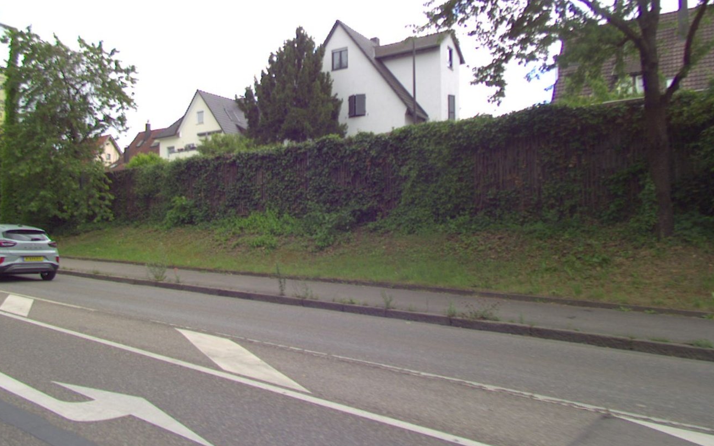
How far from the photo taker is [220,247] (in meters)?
19.2

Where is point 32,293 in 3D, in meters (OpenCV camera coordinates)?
(-7.35, 1.58, 11.74)

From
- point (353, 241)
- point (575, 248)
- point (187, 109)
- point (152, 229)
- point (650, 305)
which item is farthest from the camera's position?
point (187, 109)

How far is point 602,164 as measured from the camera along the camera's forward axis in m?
14.2

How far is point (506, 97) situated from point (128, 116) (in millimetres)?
20469

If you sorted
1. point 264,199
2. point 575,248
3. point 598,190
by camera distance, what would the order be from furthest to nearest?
point 264,199
point 598,190
point 575,248

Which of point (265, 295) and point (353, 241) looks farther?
point (353, 241)

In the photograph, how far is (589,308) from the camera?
34.1ft

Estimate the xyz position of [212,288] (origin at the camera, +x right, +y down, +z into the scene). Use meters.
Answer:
(-3.48, 1.53, 12.90)

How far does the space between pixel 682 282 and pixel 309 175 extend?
11.7 m

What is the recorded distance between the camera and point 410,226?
16.4m

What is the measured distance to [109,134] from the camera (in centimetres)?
2451

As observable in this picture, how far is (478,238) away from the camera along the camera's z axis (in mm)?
14644

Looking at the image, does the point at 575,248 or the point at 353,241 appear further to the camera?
the point at 353,241

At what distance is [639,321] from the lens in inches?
362

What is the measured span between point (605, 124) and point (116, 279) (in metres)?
13.4

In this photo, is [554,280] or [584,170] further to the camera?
[584,170]

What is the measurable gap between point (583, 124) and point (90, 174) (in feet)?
64.6

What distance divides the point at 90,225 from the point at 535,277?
75.6ft

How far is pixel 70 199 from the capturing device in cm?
2584

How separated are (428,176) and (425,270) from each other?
394 centimetres

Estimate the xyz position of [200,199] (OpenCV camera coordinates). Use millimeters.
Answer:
(-6657, -946, 22658)

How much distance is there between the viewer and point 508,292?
11.4m
